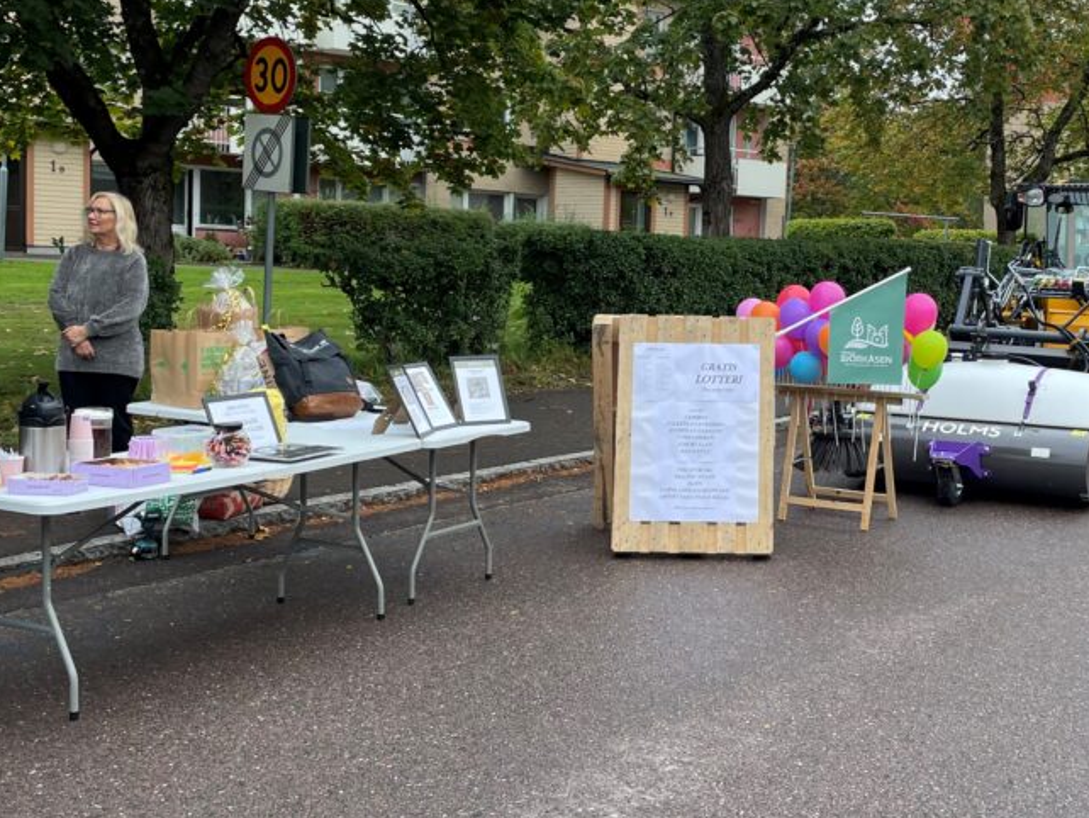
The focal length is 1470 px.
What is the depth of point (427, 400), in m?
6.65
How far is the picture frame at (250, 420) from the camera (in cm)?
592.6
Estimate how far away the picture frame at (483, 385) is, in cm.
707.0
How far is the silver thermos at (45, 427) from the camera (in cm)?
511.7
